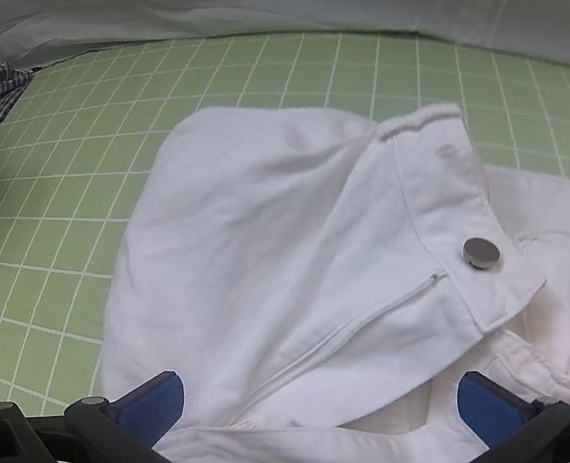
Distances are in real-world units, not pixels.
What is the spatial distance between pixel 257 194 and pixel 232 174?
0.058 ft

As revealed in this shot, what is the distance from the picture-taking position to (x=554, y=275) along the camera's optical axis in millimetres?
156

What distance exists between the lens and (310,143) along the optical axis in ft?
0.683

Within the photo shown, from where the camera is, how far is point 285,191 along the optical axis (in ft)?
0.648

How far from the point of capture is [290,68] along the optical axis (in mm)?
375

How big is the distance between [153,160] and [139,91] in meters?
0.116

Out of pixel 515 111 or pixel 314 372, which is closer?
pixel 314 372

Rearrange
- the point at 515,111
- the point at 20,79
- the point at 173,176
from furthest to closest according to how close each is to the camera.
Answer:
the point at 20,79, the point at 515,111, the point at 173,176

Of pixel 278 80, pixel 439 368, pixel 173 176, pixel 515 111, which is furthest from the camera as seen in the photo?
pixel 278 80

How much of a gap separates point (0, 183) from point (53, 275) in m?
0.176

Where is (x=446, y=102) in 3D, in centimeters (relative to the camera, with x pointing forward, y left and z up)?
(32.1, -13.5, 11.2)

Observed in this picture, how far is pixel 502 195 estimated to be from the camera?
22.7 centimetres

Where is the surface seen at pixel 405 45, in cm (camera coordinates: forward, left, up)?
(37.5, -11.8, 19.0)

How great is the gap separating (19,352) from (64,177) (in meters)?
0.168

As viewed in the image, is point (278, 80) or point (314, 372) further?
point (278, 80)

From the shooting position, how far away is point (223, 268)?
0.194 m

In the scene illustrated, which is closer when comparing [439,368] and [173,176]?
[439,368]

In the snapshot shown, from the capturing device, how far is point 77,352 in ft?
0.823

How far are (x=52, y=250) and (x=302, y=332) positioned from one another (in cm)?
23.7

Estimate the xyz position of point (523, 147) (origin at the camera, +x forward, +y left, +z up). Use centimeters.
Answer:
(28.2, -18.5, 7.0)

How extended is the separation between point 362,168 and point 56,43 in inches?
19.79

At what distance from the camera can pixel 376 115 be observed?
12.65 inches

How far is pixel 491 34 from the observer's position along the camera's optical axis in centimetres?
34.9
